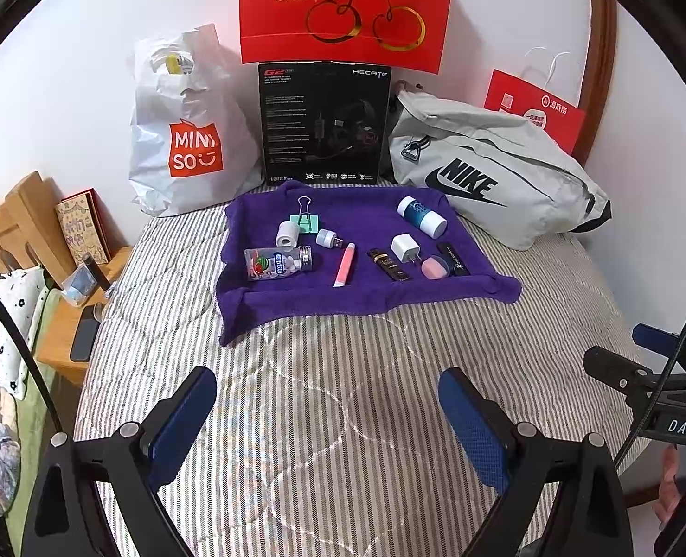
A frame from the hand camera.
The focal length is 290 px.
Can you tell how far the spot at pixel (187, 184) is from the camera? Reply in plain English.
It's 38.7 centimeters away.
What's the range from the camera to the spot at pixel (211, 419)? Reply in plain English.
It's 23.3 centimeters away.
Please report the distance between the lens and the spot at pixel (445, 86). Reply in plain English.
Maybe 45.9 centimeters.
